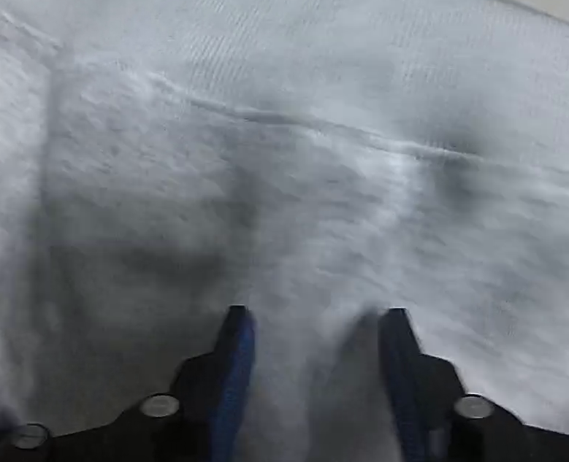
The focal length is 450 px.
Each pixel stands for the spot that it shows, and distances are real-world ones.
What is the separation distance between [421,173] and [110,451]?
113mm

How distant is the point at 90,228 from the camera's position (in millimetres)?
142

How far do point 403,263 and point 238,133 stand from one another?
2.59 inches

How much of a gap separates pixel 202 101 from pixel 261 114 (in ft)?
0.071

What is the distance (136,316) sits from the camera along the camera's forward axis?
13.3 centimetres

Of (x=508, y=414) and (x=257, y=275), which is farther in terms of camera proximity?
(x=257, y=275)

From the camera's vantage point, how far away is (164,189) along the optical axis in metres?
0.142

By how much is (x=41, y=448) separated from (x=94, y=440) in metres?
0.011

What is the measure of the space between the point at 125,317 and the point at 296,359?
0.055 meters

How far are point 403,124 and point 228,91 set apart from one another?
0.059 m

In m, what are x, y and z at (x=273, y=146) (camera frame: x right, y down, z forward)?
(-0.004, -0.026, 0.140)

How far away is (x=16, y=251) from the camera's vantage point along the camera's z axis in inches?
5.59

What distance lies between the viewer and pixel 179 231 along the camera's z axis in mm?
139

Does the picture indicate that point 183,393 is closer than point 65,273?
Yes

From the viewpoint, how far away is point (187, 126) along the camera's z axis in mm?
145

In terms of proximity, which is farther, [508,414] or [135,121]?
[135,121]

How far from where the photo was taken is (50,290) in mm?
139

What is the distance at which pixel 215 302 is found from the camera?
5.18 inches

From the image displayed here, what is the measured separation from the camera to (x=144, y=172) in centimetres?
14.4

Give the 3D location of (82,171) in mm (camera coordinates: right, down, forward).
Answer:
(-71, -20, 146)

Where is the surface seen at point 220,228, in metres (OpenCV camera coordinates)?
(-0.019, -0.001, 0.137)
